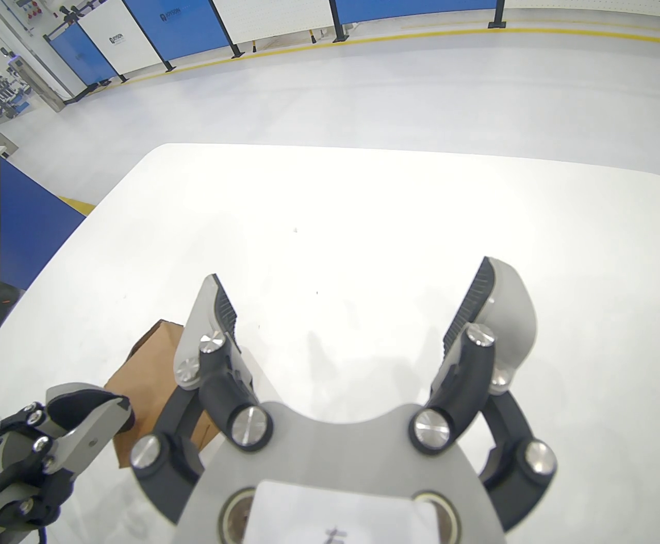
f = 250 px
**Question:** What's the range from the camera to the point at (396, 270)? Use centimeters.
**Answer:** 28.8 centimeters

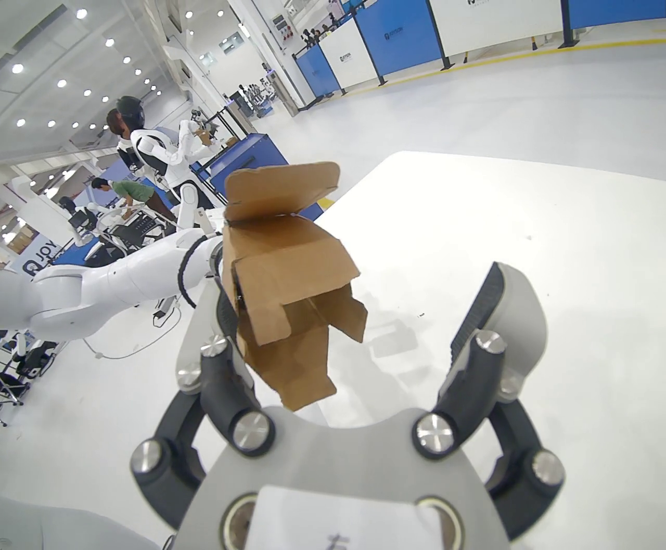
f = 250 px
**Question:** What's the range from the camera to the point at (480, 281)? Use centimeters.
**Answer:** 38.4 centimeters

